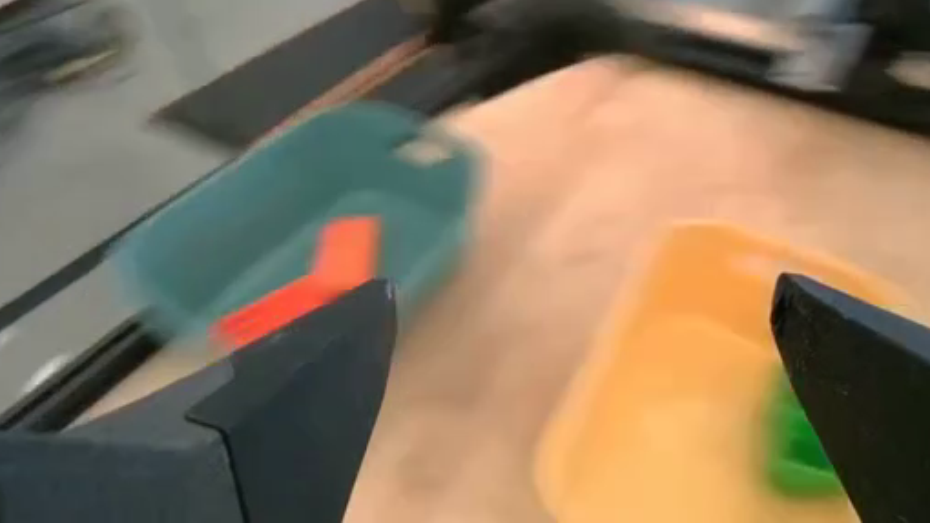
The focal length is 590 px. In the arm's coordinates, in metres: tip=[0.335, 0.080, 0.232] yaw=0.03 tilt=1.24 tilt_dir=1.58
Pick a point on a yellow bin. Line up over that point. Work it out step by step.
Yellow bin: at (650, 458)
Spot straight below the gripper: below the image
Error right in the image ≈ 0.069 m
Error up in the image ≈ 0.091 m
Image right, in the arm's axes = (cos(yaw), sin(yaw)) = (cos(0.03), sin(0.03)) = (1.000, 0.030)
Image up, in the arm's axes = (-sin(yaw), cos(yaw)) = (-0.030, 1.000)
Move = error right × image right + error up × image up = 0.069 × (1.000, 0.030) + 0.091 × (-0.030, 1.000) = (0.066, 0.093) m
Target = tip + move = (0.335, 0.080) + (0.066, 0.093) = (0.401, 0.173) m
Length of the move = √(0.066² + 0.093²) = 0.114 m
Already lined up (within 0.02 m)? 0.114 ≥ 0.02, so no
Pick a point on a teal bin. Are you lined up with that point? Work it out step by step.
Teal bin: at (358, 164)
Spot straight below the gripper: below the image
Error right in the image ≈ -0.136 m
Error up in the image ≈ 0.303 m
Image right, in the arm's axes = (cos(yaw), sin(yaw)) = (cos(0.03), sin(0.03)) = (1.000, 0.030)
Image up, in the arm's axes = (-sin(yaw), cos(yaw)) = (-0.030, 1.000)
Move = error right × image right + error up × image up = -0.136 × (1.000, 0.030) + 0.303 × (-0.030, 1.000) = (-0.145, 0.299) m
Target = tip + move = (0.335, 0.080) + (-0.145, 0.299) = (0.190, 0.379) m
Length of the move = √((-0.145)² + 0.299²) = 0.332 m
Lined up (within 0.02 m)? 0.332 ≥ 0.02, so no
